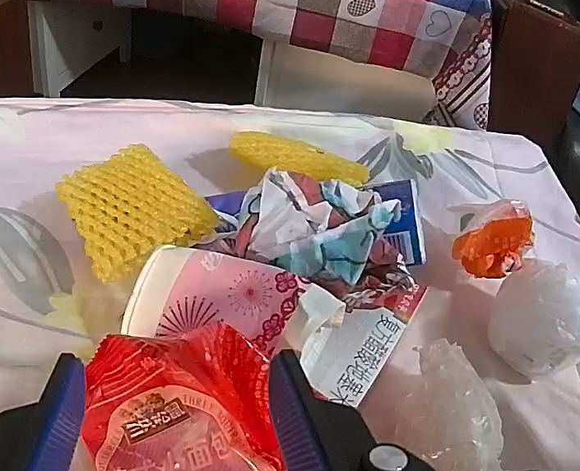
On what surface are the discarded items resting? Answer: A table covered with a floral cloth
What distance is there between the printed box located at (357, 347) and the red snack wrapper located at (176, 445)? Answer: Looks like 3.6 in.
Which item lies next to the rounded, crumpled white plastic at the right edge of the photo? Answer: A crumpled orange wrapper
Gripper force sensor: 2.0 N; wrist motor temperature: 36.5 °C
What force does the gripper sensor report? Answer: The gripper force sensor reports 2.0 N.
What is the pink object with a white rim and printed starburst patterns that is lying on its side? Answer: A paper cup
